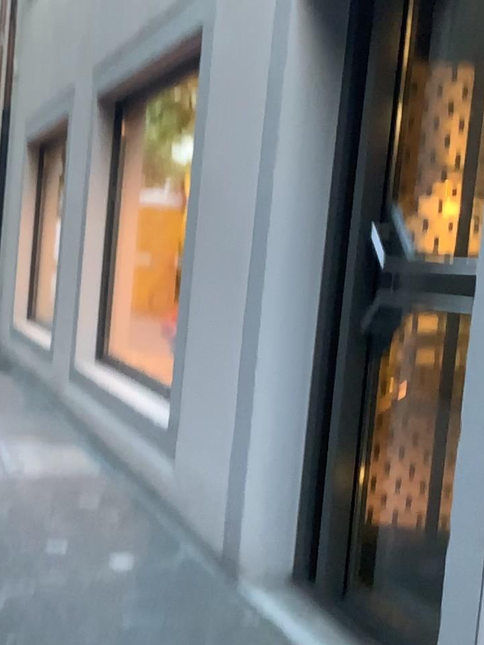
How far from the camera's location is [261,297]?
3.81m

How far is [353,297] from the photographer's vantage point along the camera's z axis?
3556 mm

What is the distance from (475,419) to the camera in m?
2.35

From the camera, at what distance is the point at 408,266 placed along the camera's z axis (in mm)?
3520

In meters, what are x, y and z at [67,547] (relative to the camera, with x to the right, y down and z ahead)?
(-0.65, 0.84, 4.04)

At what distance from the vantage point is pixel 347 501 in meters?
3.76

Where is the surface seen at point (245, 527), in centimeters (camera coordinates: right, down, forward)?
(1, 70, 375)

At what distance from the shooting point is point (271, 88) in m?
3.81

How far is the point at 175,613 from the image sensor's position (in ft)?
11.3

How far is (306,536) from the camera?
364 cm

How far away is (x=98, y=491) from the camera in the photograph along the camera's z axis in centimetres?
494

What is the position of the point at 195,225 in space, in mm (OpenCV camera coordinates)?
(-188, -385, 4360)
